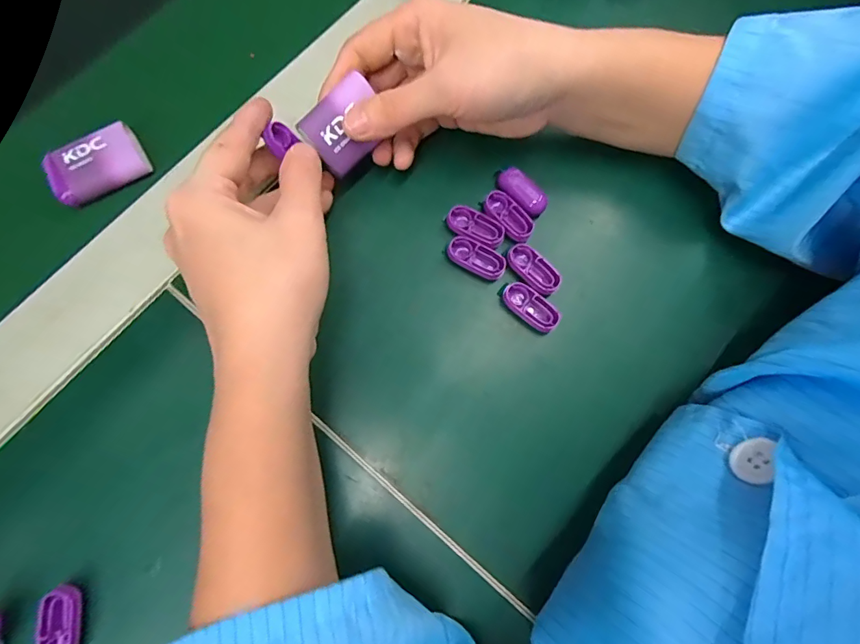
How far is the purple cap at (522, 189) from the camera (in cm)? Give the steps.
Edge pixels: (500, 171), (545, 209)
True size ≈ 3.4 cm
Size in pixels = √((545 - 500)² + (209 - 171)²) = 59 px
Focal length ≈ 440 px
Depth = focal length · true size / size in pixels = 440 · 3.4 / 59 = 25.4 cm
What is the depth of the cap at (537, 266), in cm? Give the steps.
Edge pixels: (510, 248), (557, 290)
True size ≈ 3.6 cm
Size in pixels = √((557 - 510)² + (290 - 248)²) = 63 px
Depth = focal length · true size / size in pixels = 440 · 3.6 / 63 = 25.1 cm
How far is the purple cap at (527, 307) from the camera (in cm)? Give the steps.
Edge pixels: (504, 286), (556, 327)
True size ≈ 3.6 cm
Size in pixels = √((556 - 504)² + (327 - 286)²) = 66 px
Depth = focal length · true size / size in pixels = 440 · 3.6 / 66 = 24.0 cm
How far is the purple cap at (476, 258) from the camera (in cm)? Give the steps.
Edge pixels: (448, 244), (504, 272)
True size ≈ 3.5 cm
Size in pixels = √((504 - 448)² + (272 - 244)²) = 63 px
Depth = focal length · true size / size in pixels = 440 · 3.5 / 63 = 24.4 cm
